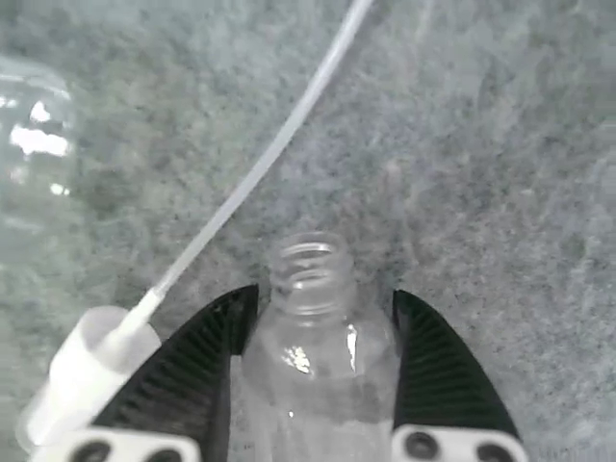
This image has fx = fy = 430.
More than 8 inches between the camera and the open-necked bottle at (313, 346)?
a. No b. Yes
a.

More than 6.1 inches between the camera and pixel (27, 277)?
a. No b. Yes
a.

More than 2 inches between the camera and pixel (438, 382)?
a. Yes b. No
a.

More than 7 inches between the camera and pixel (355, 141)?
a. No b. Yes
a.

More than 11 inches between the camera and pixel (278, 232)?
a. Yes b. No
b.

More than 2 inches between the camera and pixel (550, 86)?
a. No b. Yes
b.

